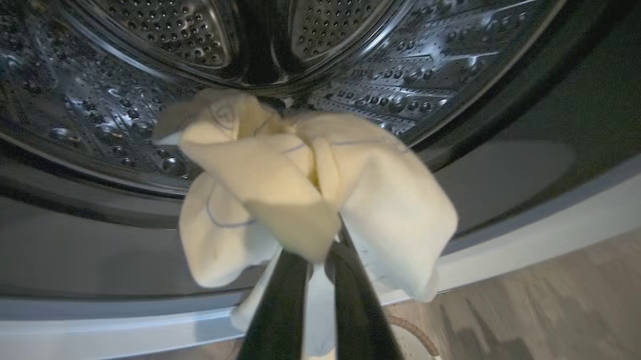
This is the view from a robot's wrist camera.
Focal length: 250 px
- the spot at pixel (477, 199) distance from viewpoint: 0.142 m.
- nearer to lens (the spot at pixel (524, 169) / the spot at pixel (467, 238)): The spot at pixel (524, 169).
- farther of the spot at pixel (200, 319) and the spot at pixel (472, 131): The spot at pixel (200, 319).
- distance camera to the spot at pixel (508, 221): 0.129 m.
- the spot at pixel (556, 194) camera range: 0.111 m.
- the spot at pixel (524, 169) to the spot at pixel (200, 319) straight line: 0.278 m.
